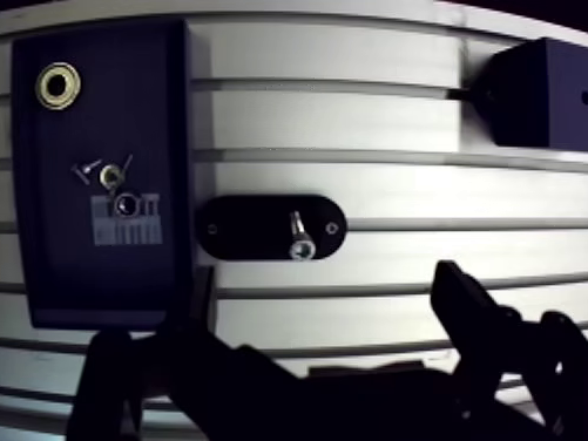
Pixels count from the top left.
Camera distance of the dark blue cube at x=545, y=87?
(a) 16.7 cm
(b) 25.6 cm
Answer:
(b) 25.6 cm
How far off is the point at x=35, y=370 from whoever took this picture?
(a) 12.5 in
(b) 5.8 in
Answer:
(a) 12.5 in
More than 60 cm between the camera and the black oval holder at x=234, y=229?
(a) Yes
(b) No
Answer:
(b) No
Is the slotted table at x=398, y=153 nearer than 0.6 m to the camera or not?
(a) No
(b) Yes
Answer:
(b) Yes
